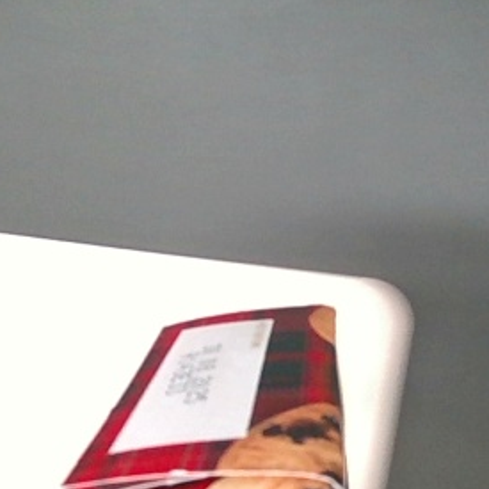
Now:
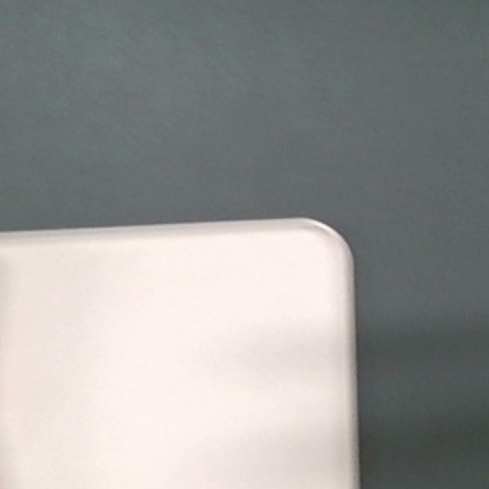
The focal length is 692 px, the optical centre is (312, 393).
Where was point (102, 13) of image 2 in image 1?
[49, 33]
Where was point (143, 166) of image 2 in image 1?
[72, 218]
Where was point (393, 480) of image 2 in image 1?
out of view
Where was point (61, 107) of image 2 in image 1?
out of view
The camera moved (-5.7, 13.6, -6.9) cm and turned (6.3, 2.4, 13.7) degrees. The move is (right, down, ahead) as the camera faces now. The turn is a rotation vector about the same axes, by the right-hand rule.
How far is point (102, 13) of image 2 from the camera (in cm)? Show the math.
Match in image 1: (49, 33)
Lens distortion: small
Corrected for the turn = (49, 33) rotated by (-6.3, -2.4, -13.7) degrees = (-40, 191)
Shift in y = 191 − 13 = 178 px
Pixels from centre = 191 − 393 = -202 px
Depth = (focal length × move down − pixels from centre × move ahead) / shift = (692 × 13.6 − (-202) × (-6.9)) / 178 = (9411.2 − 1393.8) / 178 = 8017.4 / 178 = 45.0 cm
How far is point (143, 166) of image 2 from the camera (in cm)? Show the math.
Match in image 1: (72, 218)
Lens distortion: small
Corrected for the turn = (72, 218) rotated by (-6.3, -2.4, -13.7) degrees = (18, 359)
Shift in y = 359 − 166 = 193 px
Pixels from centre = 359 − 393 = -34 px
Depth = (focal length × move down − pixels from centre × move ahead) / shift = (692 × 13.6 − (-34) × (-6.9)) / 193 = (9411.2 − 234.6) / 193 = 9176.6 / 193 = 47.5 cm
